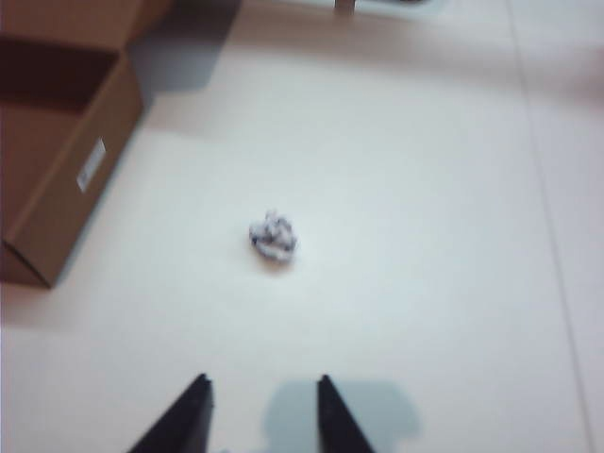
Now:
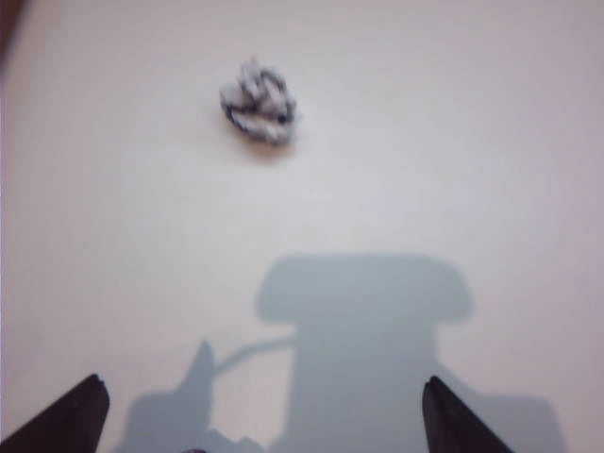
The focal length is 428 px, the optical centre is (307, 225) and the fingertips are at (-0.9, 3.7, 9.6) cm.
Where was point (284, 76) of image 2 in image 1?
[291, 223]
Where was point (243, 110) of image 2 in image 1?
[263, 241]
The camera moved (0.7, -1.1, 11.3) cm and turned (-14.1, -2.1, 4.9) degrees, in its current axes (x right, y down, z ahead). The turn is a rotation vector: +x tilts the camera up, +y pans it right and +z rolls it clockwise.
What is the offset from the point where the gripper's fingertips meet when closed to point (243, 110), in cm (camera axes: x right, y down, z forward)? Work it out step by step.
Same point in image 1: (263, 241)
Lens distortion: small
With the camera's turn undone = (263, 241) rotated by (14.1, 2.1, -4.9) degrees = (275, 138)
Shift in x = 275 − 243 = 32 px
Pixels from centre = 275 − 307 = -32 px
Depth = (focal length × move right − pixels from centre × move ahead) / shift = (428 × 0.7 − (-32) × 11.3) / 32 = (299.6 − (-361.6)) / 32 = 661.2 / 32 = 20.7 cm
Right of the camera = (x − centre x) × depth / focal length = (243 − 307) × 20.7 / 428 = -3.1 cm
Down from the camera = (y − centre y) × depth / focal length = (110 − 225) × 20.7 / 428 = -5.6 cm
From the fingertips = (right, down, depth) − fingertips = (-3.1, -5.6, 20.7) − (-0.9, 3.7, 9.6) = (-2.2, -9.3, 11.1) cm
Is that point where the fingertips would close? no
